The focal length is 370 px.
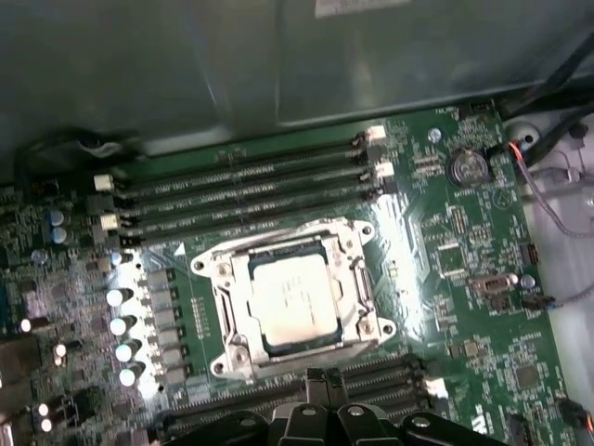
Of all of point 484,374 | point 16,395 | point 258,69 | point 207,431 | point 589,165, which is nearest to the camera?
point 207,431

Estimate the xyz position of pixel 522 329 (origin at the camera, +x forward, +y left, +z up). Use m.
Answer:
(0.210, -0.131, -0.059)

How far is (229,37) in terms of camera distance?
117mm

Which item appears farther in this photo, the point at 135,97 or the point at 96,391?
the point at 96,391

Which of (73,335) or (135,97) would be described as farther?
(73,335)

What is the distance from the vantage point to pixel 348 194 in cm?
20.6

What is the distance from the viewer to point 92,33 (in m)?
0.10

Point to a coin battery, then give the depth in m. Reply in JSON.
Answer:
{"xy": [468, 166], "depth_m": 0.209}

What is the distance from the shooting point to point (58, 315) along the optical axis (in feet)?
0.63

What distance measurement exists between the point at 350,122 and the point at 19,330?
0.21 metres

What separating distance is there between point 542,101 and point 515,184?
66 mm

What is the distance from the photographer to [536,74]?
0.20m

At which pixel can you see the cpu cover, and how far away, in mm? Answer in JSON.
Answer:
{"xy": [228, 302], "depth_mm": 195}

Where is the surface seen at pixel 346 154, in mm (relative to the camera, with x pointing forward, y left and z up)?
(206, -28, 41)

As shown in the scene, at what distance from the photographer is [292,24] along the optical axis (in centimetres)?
11.6

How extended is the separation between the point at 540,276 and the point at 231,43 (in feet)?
0.73

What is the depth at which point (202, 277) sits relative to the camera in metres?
0.20

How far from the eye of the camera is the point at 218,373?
196 millimetres

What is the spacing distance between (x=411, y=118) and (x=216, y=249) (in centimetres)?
13.5
